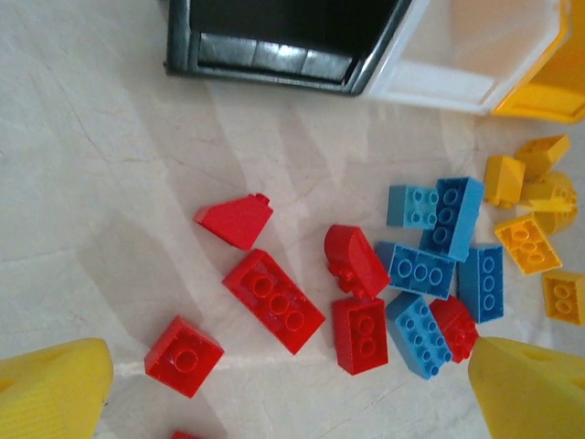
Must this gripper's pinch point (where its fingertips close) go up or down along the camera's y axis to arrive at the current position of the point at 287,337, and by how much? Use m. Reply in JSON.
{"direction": "down", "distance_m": 0.038}

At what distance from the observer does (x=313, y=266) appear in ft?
0.84

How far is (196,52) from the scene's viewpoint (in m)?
0.18

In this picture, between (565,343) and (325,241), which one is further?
(565,343)

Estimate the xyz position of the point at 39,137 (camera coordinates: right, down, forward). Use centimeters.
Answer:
(-13.0, -4.4, 18.7)

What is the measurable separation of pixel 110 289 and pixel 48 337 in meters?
0.04

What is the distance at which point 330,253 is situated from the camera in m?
0.25

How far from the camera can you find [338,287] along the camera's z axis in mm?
265

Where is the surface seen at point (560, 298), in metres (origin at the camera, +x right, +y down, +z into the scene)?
(0.274, 0.078, 0.356)

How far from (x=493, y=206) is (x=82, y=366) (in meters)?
0.35

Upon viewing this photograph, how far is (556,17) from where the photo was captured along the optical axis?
0.759 feet

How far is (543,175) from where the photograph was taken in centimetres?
33.0

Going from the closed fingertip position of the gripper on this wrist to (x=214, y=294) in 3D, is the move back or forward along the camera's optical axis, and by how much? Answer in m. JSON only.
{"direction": "forward", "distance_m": 0.135}

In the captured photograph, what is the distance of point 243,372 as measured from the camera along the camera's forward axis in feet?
0.78

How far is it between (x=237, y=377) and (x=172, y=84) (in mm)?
189

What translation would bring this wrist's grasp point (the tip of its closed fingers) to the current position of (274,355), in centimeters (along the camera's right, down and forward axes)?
(-0.9, 5.8, 15.4)

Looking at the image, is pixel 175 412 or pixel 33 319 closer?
pixel 33 319

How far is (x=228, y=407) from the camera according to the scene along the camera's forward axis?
0.772ft

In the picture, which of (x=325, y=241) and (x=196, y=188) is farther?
(x=325, y=241)

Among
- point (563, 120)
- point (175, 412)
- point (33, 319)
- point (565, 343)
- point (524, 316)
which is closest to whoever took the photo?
point (33, 319)

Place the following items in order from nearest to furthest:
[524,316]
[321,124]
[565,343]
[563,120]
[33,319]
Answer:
[33,319] → [321,124] → [563,120] → [524,316] → [565,343]

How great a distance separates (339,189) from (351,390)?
0.507 ft

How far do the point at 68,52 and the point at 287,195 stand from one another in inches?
5.86

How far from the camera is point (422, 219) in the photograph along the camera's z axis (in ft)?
0.89

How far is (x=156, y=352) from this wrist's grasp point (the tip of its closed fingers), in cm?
13.1

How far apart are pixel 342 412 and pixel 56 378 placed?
246mm

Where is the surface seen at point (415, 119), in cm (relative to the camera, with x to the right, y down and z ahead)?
(10.3, -8.2, 28.8)
